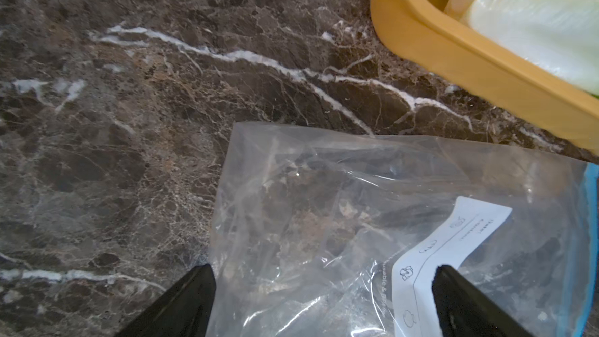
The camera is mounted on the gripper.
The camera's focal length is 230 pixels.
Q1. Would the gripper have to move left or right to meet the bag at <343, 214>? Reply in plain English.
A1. To grasp the bag at <343, 214>, the jaws have to slide right.

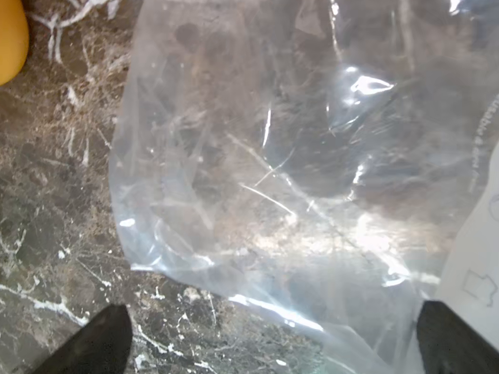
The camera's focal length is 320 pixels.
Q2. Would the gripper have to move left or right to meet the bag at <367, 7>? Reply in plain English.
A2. To grasp the bag at <367, 7>, the jaws have to slide right.

